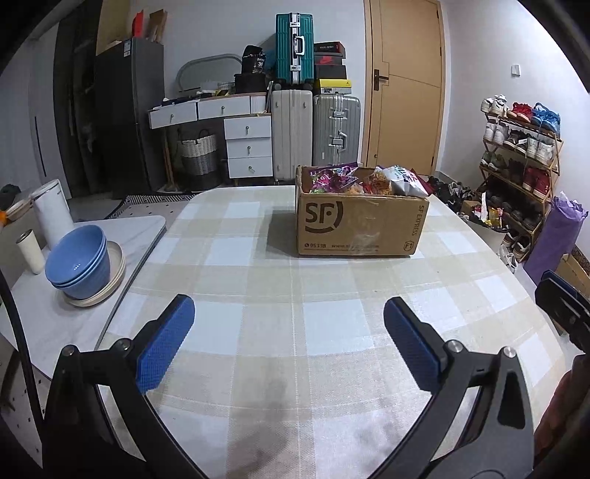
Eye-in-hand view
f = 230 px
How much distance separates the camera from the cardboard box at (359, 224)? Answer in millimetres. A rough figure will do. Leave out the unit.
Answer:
313
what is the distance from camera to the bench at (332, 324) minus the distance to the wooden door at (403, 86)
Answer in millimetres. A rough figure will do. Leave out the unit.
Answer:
-1596
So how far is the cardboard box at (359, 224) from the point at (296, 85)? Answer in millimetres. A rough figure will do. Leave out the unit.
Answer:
1739
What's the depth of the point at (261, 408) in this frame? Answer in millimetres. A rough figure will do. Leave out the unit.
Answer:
166
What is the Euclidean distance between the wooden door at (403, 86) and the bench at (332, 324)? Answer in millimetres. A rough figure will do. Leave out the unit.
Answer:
2609
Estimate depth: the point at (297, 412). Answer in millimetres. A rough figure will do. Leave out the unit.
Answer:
163
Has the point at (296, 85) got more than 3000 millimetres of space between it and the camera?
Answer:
Nope
